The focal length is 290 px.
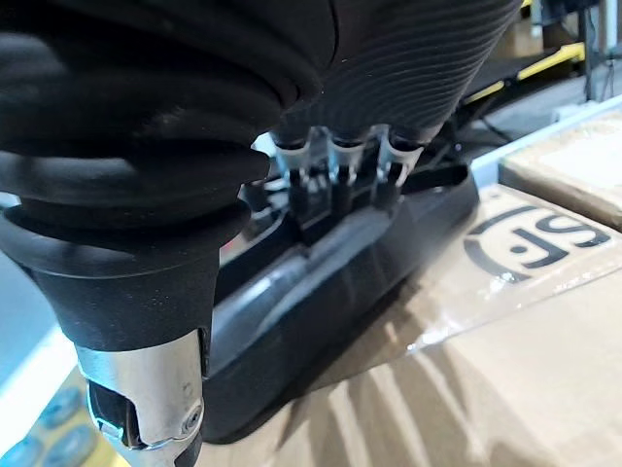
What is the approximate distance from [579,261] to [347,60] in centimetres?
18.3

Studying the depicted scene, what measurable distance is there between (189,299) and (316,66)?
0.177 feet

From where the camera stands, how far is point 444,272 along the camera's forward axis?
19.3 cm

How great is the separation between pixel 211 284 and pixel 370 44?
6.3 centimetres

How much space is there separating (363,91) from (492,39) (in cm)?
3.0

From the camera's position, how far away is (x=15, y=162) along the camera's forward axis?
41mm

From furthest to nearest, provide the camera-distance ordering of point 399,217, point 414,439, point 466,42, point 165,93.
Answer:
point 399,217 → point 414,439 → point 466,42 → point 165,93

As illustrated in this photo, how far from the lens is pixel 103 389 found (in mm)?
67

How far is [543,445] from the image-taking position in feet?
0.324

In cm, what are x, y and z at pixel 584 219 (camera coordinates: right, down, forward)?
(18.4, -1.6, 18.9)

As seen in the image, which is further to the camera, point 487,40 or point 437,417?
point 437,417

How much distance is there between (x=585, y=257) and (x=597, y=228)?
33mm

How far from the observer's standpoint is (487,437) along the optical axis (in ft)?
0.351

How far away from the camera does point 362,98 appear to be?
8.0cm

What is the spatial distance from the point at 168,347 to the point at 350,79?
0.077 m

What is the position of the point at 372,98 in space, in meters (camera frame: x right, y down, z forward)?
(0.019, -0.040, 0.080)

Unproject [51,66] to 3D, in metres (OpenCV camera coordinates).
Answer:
(-0.031, -0.022, 0.035)

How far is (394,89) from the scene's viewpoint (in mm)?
76

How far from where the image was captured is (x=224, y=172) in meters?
0.054

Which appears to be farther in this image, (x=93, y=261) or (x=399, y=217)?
(x=399, y=217)

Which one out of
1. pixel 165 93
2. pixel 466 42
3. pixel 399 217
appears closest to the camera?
pixel 165 93

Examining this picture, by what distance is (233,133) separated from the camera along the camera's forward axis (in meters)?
0.055

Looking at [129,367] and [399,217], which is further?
[399,217]
